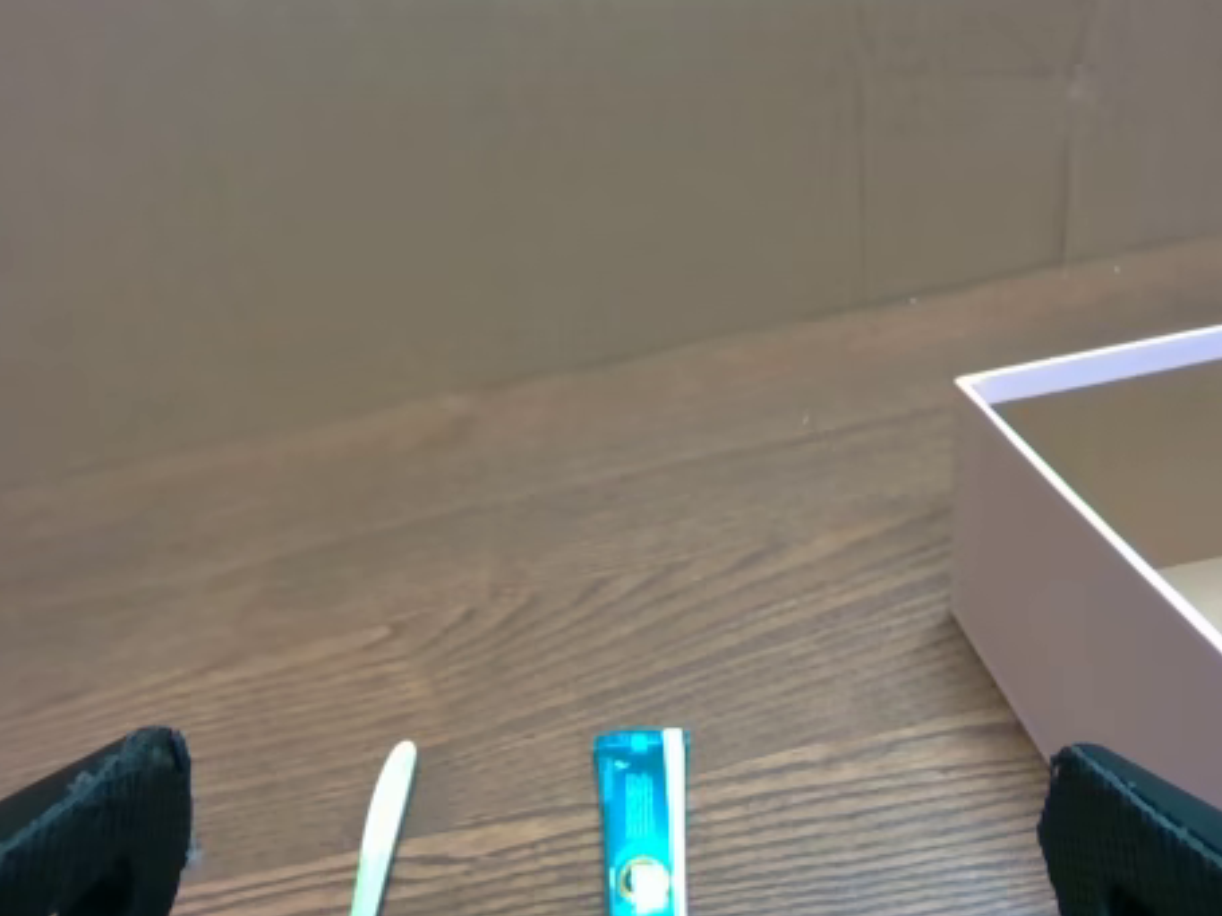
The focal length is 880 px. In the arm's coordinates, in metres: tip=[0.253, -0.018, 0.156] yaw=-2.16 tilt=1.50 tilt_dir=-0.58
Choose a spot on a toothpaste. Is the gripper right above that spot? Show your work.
Toothpaste: pixel (640, 842)
Going straight down, the gripper lands: below the image
Gap right in the image ≈ -0.020 m
Gap up in the image ≈ 0.106 m
Image right, in the arm's axes = (cos(yaw), sin(yaw)) = (cos(-2.16), sin(-2.16)) = (-0.556, -0.831)
Image up, in the arm's axes = (-sin(yaw), cos(yaw)) = (0.831, -0.556)
Move = gap right × image right + gap up × image up = -0.020 × (-0.556, -0.831) + 0.106 × (0.831, -0.556) = (0.099, -0.042) m
Goal = tip + move = (0.253, -0.018) + (0.099, -0.042) = (0.352, -0.060) m
Length of the move = √(0.099² + (-0.042)²) = 0.108 m
Lined up (within 0.02 m)? 0.108 ≥ 0.02, so no
